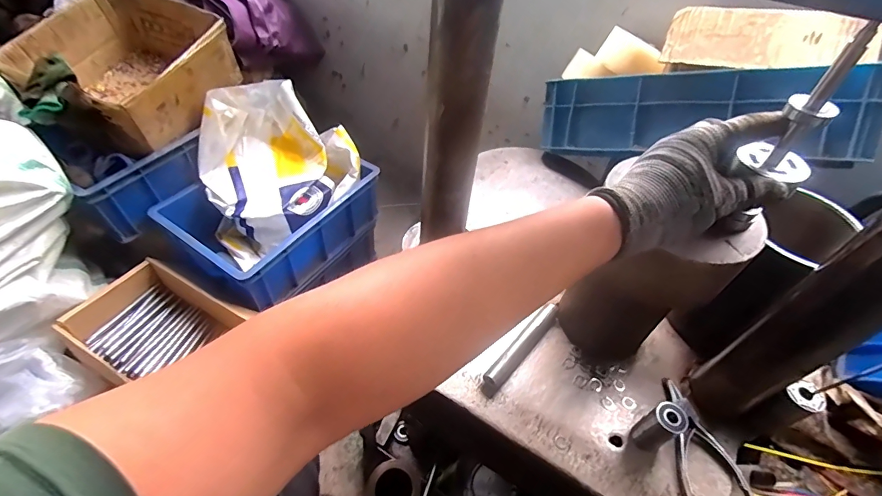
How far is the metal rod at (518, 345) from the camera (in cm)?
53.5
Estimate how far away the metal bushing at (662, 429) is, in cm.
45.7
